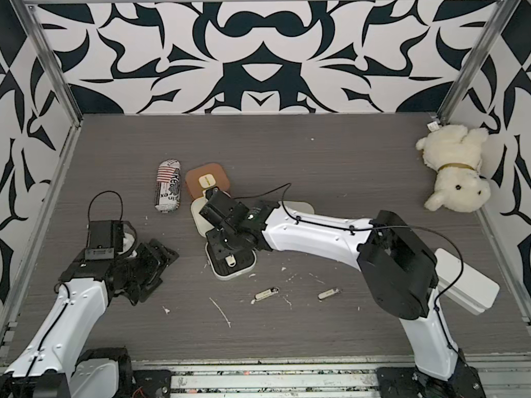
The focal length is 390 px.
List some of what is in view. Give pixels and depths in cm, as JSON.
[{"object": "small cream clipper", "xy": [262, 295], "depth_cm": 87.7}, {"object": "white teddy bear plush", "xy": [449, 150], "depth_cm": 104.1}, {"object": "crushed flag print can", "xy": [169, 180], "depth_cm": 103.0}]
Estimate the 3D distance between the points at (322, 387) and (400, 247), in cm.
39.0
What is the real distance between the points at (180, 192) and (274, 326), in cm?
41.1
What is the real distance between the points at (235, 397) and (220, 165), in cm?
55.1
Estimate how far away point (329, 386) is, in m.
0.770
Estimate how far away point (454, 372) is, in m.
0.642
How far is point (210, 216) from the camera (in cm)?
73.1
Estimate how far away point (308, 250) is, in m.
0.608
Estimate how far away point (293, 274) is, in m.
0.911
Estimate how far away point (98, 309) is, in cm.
57.9
